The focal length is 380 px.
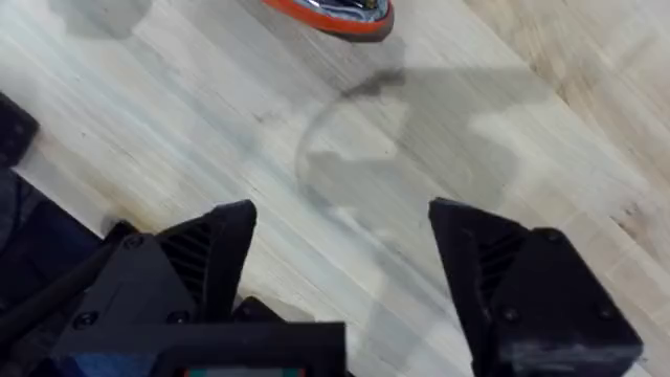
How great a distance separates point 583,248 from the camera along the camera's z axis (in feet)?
1.310

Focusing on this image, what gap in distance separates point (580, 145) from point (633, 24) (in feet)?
0.366

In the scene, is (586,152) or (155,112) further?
(155,112)

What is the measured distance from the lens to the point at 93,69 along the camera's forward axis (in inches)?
15.56

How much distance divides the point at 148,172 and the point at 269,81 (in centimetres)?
17.2

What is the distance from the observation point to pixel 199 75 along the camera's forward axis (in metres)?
0.387

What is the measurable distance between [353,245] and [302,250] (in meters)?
0.058

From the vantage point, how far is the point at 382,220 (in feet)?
1.351

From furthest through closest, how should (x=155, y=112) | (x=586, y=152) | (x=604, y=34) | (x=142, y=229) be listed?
(x=142, y=229)
(x=155, y=112)
(x=586, y=152)
(x=604, y=34)

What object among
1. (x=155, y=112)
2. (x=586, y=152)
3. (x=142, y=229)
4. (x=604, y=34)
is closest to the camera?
(x=604, y=34)

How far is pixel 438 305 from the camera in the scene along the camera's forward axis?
43.3 centimetres

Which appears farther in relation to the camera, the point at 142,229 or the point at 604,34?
the point at 142,229

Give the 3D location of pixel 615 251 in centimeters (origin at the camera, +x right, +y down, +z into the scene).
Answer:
(28.5, 7.2, 39.6)

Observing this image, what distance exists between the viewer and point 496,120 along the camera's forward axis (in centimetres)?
37.2

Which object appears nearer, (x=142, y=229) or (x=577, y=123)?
(x=577, y=123)

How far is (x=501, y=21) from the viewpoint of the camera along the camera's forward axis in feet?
1.140

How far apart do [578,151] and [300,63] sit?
284 millimetres

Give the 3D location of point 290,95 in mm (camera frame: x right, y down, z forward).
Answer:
(-49, -87, 384)

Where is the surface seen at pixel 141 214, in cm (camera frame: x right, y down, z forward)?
(-22.5, 3.6, 43.6)

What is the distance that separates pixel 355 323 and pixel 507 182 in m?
0.232

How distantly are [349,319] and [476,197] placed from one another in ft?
0.666

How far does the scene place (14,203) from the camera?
0.457 m

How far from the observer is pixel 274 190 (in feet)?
1.358
